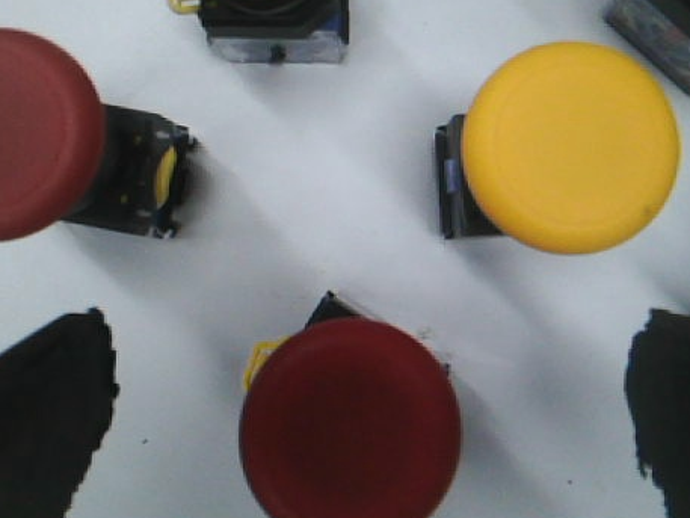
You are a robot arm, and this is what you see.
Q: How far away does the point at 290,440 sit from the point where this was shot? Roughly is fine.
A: approx. 13 cm
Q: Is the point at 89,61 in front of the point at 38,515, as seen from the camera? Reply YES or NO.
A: NO
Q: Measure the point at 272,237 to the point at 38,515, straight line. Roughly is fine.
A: approx. 12 cm
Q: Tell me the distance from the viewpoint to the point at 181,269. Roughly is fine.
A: approx. 20 cm
